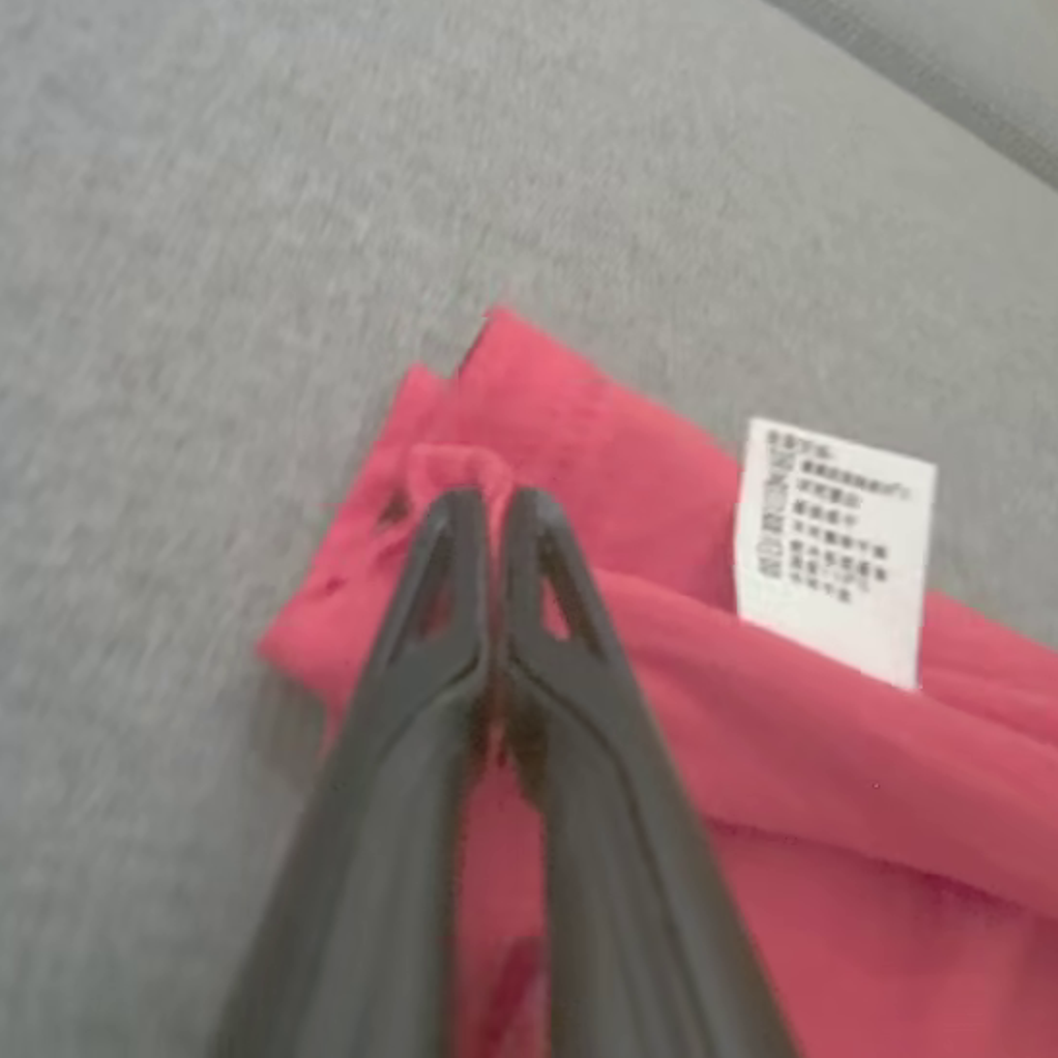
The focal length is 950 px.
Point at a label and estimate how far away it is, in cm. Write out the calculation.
Position in the image: (834, 548)
Edge pixels: (734, 544), (926, 561)
Apparent size = sqrt((926 - 734)**2 + (561 - 544)**2) = 193 px
Actual size ~ 2.7 cm
Distance from the camera = focal length * actual size / apparent size = 950 * 2.7 / 193 = 13.3 cm
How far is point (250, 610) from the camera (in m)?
0.110
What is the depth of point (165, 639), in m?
0.104
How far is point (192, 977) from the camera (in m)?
0.090
